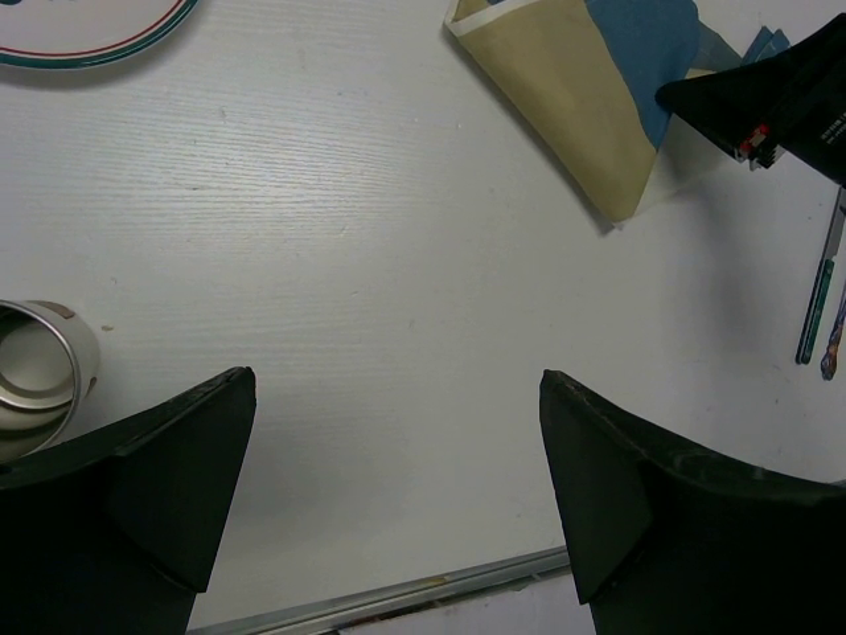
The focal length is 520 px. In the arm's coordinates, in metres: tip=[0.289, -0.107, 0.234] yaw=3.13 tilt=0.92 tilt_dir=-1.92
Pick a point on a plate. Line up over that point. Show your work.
Plate: pixel (45, 33)
Spot straight below the gripper: (277, 335)
Offset right in the picture ≈ -0.129 m
Offset up in the picture ≈ 0.176 m
Picture right, in the arm's axes = (cos(yaw), sin(yaw)) = (cos(3.13), sin(3.13)) = (-1.000, 0.012)
Picture up, in the arm's axes = (-sin(yaw), cos(yaw)) = (-0.012, -1.000)
Move = offset right × picture right + offset up × picture up = -0.129 × (-1.000, 0.012) + 0.176 × (-0.012, -1.000) = (0.127, -0.178) m
Target = tip + move = (0.289, -0.107) + (0.127, -0.178) = (0.416, -0.285) m
Distance to move = √(0.127² + (-0.178)²) = 0.219 m
Lined up before moving (within 0.02 m)? 0.219 ≥ 0.02, so no
